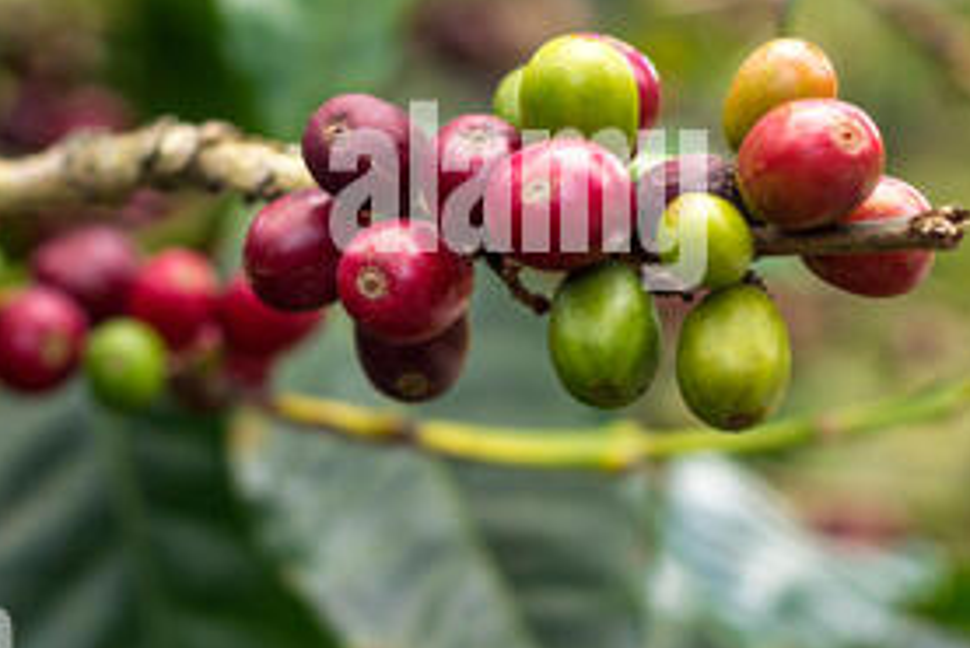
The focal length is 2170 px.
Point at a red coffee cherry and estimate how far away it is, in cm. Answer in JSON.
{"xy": [810, 162], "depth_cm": 20.4}
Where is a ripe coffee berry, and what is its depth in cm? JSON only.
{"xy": [558, 204], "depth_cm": 20.5}
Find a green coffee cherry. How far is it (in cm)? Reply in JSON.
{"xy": [604, 338], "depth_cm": 21.2}
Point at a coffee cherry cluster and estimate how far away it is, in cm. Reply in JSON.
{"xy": [583, 222], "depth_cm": 20.6}
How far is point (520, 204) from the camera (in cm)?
20.6
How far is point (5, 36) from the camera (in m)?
0.515
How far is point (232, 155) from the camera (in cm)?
24.2
